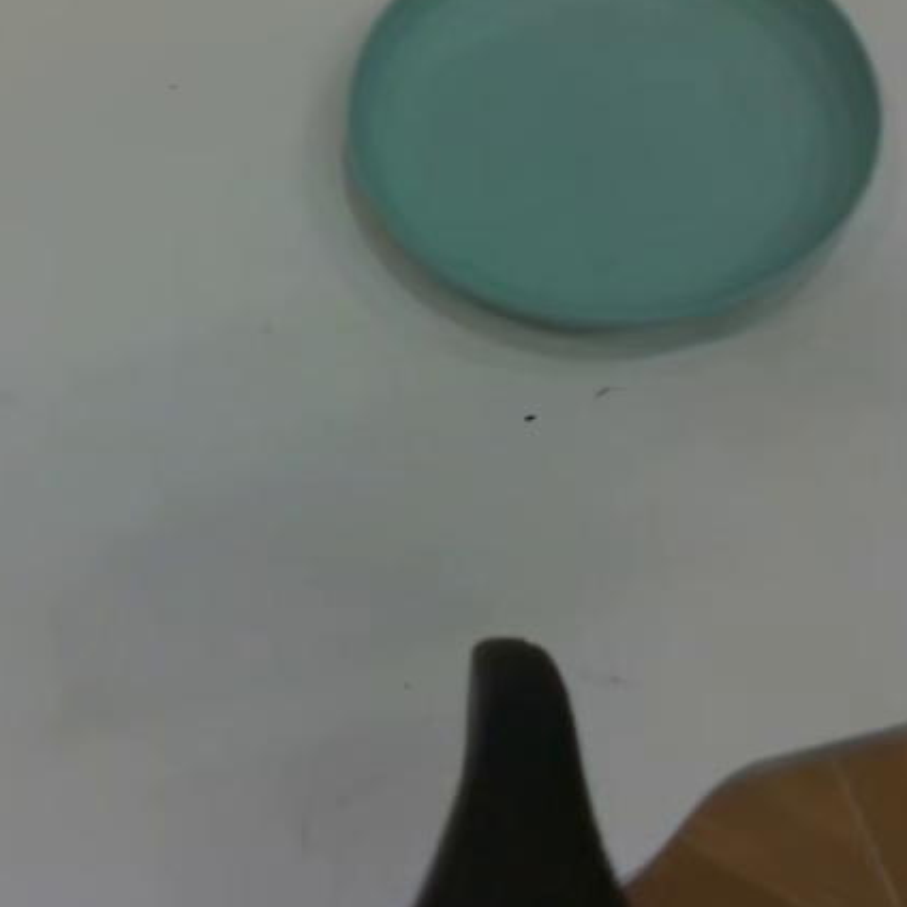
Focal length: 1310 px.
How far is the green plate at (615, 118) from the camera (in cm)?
50.3
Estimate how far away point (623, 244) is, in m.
0.500
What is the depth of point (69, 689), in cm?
44.6
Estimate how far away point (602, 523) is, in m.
0.456
